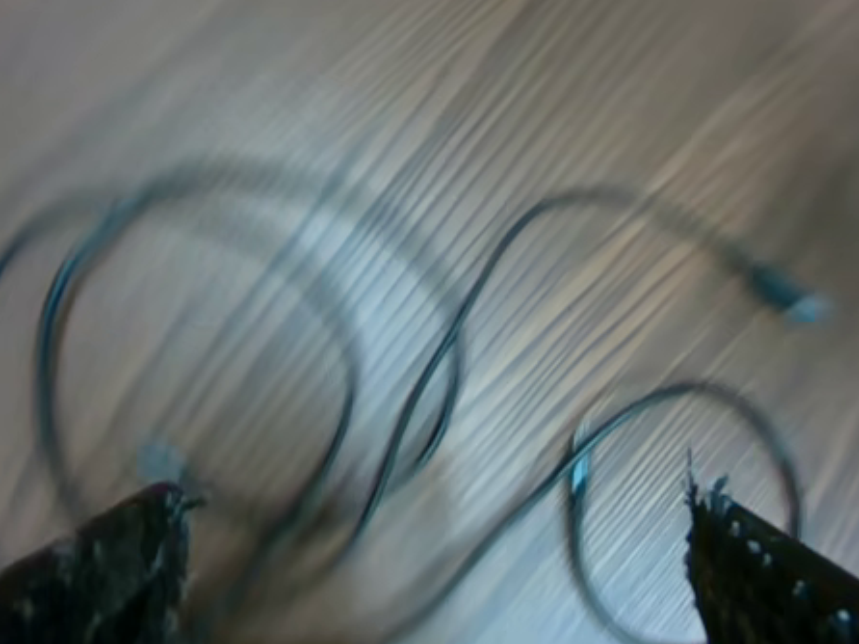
what's the forward distance to the small plug at 806,307 from the fingertips along the gripper's axis
Reply in plain English.
Still 23cm.
left or right of the gripper, the small plug at 806,307? Reply in plain English.
Right, as far as I can tell.
